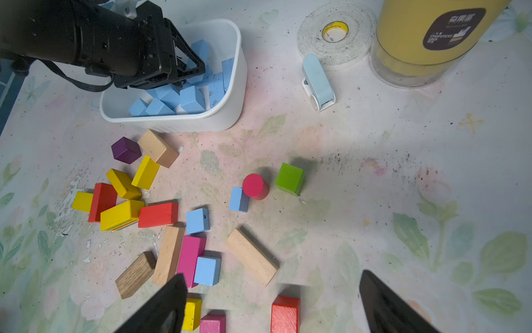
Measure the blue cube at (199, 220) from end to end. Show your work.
Actual size ≈ 3.3 cm
Edge pixels: (186, 222), (208, 219)
Size in the image = √((208 − 186)² + (222 − 219)²) = 22 px
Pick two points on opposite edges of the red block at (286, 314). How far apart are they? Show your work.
Actual size ≈ 3.0 cm
Edge pixels: (271, 314), (299, 315)
Size in the image = √((299 − 271)² + (315 − 314)²) = 28 px
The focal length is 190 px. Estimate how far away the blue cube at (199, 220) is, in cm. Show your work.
Distance = focal length × actual size / size in the image = 190 × 3.3 / 22 = 28.5 cm
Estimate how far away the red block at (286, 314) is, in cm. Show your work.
Distance = focal length × actual size / size in the image = 190 × 3.0 / 28 = 20.4 cm
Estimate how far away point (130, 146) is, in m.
0.33
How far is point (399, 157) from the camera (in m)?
0.24
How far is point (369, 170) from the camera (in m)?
0.25
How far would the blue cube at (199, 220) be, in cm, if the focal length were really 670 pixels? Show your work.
Distance = focal length × actual size / size in the image = 670 × 3.3 / 22 = 100.5 cm
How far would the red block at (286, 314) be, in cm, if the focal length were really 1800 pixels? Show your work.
Distance = focal length × actual size / size in the image = 1800 × 3.0 / 28 = 192.9 cm
